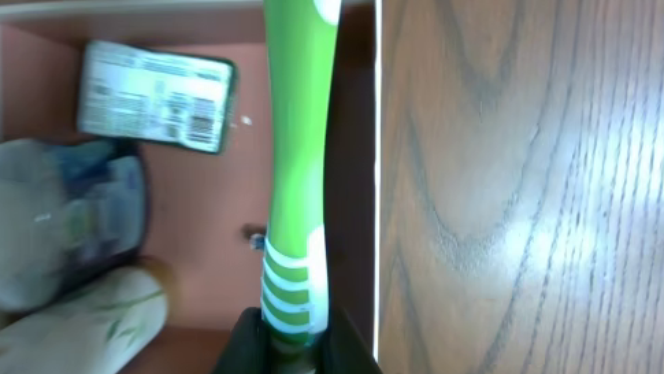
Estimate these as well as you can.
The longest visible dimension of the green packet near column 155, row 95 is 3.5 inches.
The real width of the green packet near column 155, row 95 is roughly 2.0 inches.
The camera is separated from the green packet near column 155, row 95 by 10.2 inches.
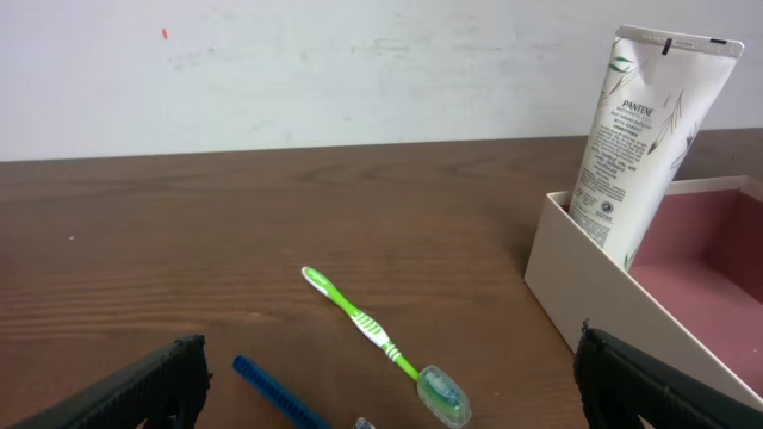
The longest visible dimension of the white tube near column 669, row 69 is 4.8 inches.
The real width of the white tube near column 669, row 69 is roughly 2.3 inches.
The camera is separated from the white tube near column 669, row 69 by 8.2 inches.
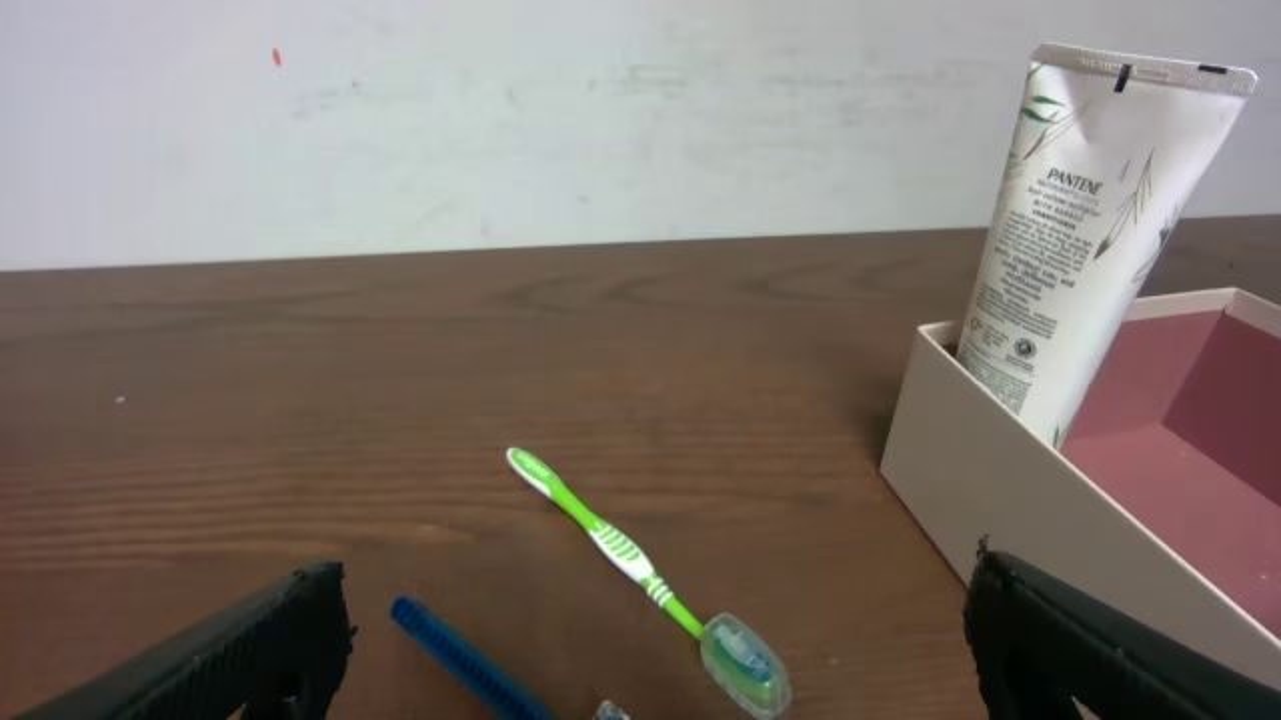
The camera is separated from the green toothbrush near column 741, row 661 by 9.3 inches.
